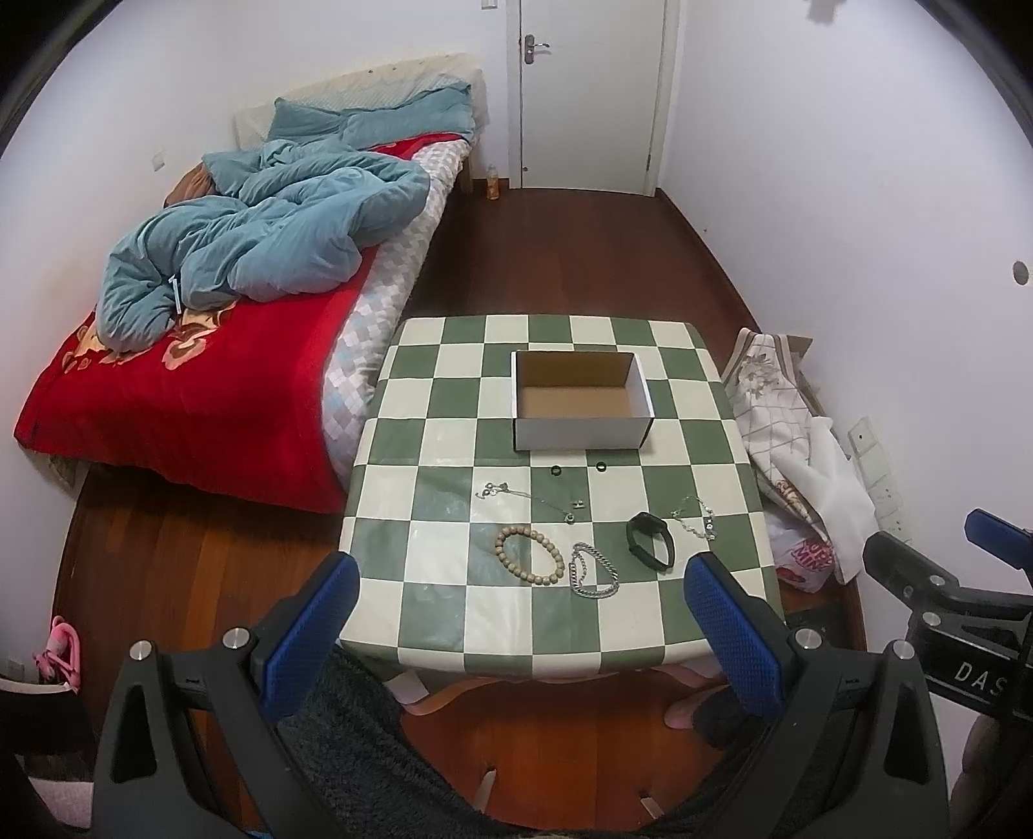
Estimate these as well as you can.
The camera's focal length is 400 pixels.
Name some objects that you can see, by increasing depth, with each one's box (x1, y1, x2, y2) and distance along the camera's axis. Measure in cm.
black fitness band: [626, 512, 675, 572], 46.5 cm
white cardboard box: [511, 350, 655, 451], 59.8 cm
blue duvet: [96, 137, 429, 352], 69.0 cm

